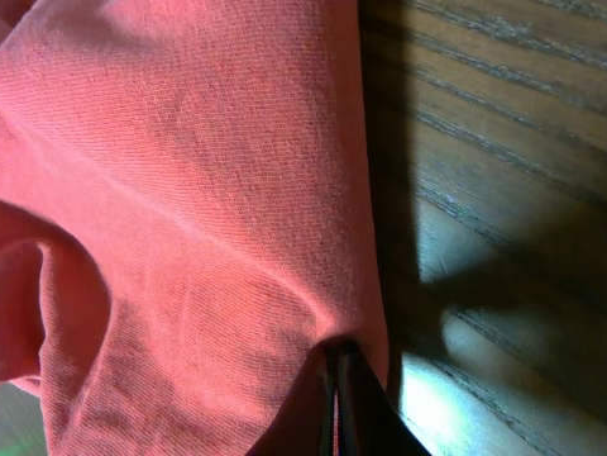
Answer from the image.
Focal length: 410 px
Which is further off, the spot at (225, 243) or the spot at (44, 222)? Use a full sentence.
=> Between the spot at (225, 243) and the spot at (44, 222), the object deeper in the scene is the spot at (44, 222).
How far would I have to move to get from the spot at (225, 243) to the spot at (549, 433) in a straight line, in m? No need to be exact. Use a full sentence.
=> The straight-line distance between the spot at (225, 243) and the spot at (549, 433) is 0.09 meters.
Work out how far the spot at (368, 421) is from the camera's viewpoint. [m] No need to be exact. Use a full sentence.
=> In camera coordinates, the spot at (368, 421) has a depth of 0.06 meters.
